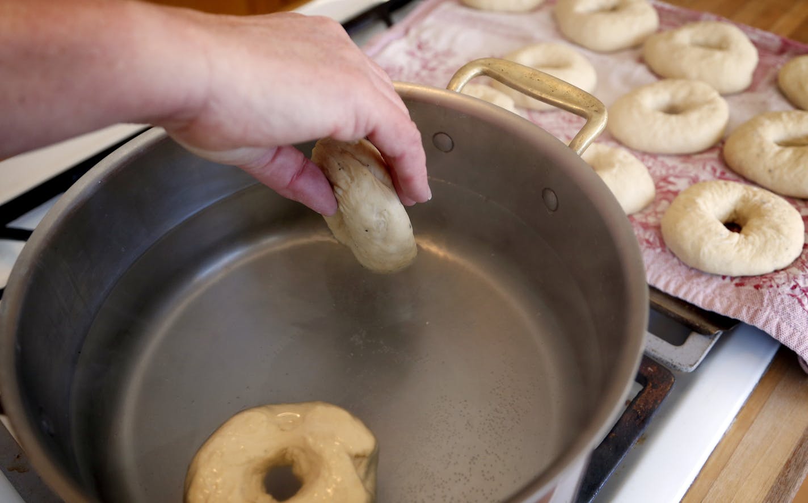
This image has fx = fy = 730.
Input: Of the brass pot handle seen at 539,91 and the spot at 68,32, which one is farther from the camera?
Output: brass pot handle seen at 539,91
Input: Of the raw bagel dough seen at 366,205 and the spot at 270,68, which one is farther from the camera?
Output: raw bagel dough seen at 366,205
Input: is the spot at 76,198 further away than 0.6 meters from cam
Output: no
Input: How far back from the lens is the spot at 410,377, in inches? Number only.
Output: 17.7
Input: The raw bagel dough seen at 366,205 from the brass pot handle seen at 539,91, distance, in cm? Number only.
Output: 12.8
